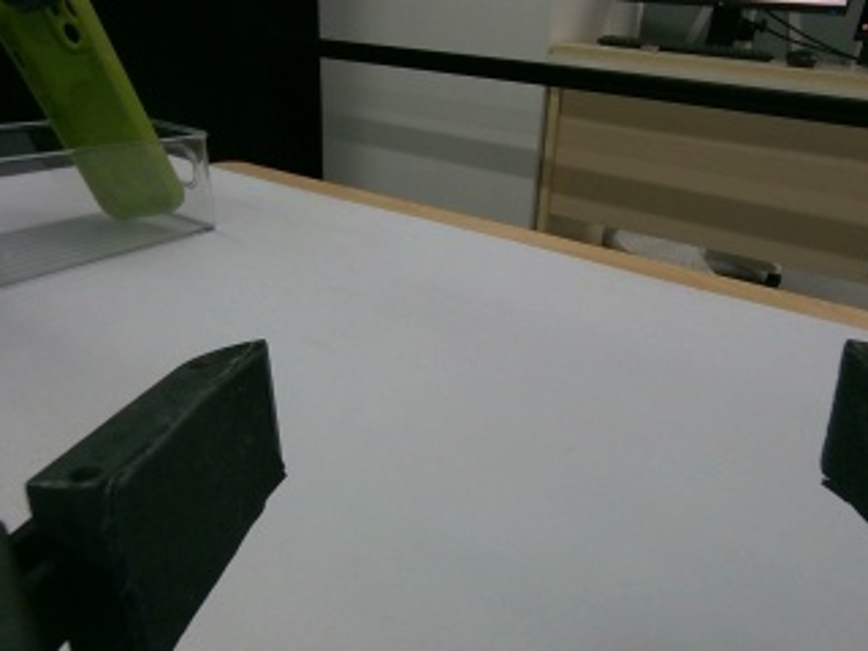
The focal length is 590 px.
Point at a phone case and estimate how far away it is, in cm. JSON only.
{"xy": [50, 31], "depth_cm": 37.9}
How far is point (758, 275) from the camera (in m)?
2.017
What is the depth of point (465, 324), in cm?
35.1
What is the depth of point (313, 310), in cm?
35.2
